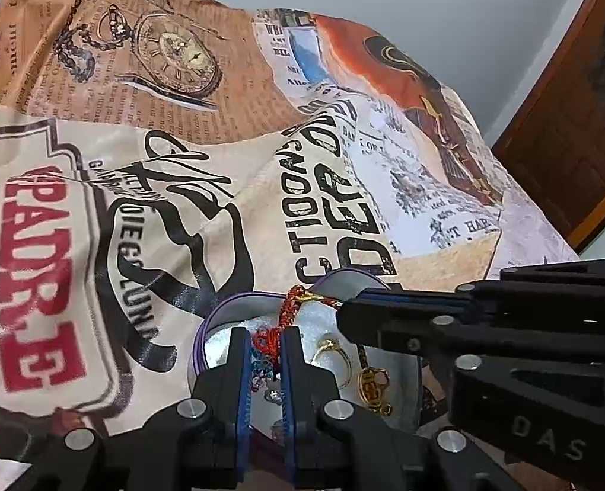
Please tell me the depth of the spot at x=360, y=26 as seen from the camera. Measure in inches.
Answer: Around 24.7 inches
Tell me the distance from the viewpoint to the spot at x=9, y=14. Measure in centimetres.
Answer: Around 23.9 centimetres
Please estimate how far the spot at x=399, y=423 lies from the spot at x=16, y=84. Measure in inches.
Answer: Around 15.5 inches
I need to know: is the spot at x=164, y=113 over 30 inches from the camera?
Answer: No
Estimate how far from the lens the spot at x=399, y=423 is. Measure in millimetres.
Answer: Around 142 millimetres
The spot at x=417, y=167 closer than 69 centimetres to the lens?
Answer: Yes
